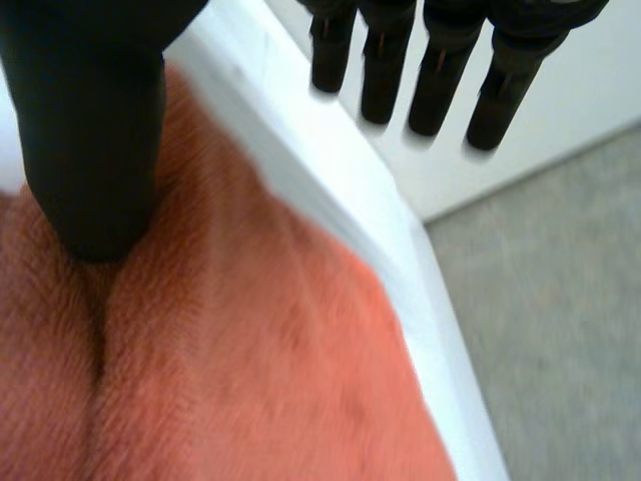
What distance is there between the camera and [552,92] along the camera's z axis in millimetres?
654

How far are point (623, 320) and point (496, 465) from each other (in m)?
0.28

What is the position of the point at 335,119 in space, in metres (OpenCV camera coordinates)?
(0.026, -0.169, 0.568)

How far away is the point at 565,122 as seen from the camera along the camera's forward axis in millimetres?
699

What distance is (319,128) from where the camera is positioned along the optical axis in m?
0.48

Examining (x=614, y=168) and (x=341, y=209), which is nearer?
(x=341, y=209)

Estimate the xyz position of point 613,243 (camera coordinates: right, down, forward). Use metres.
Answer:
(0.482, 0.009, 0.636)

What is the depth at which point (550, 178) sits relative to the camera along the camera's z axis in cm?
76.7

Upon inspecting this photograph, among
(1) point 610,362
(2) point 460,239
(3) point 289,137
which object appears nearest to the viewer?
(3) point 289,137

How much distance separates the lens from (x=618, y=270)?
61.0 centimetres

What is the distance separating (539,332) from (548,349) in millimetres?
30

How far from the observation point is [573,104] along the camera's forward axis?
675mm

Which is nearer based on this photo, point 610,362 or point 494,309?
point 610,362

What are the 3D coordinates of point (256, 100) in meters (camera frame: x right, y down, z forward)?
(-0.055, -0.125, 0.362)

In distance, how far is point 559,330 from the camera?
611 mm

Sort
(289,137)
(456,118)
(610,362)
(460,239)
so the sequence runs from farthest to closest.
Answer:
(460,239)
(456,118)
(610,362)
(289,137)

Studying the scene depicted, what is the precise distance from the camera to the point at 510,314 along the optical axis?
66.9 cm

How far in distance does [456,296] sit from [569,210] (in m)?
0.25

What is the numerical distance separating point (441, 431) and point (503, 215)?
0.52 meters

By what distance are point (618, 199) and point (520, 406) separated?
0.39 meters

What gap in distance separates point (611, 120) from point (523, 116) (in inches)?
6.80

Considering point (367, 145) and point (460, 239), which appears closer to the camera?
point (367, 145)

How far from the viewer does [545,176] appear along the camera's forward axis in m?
0.78
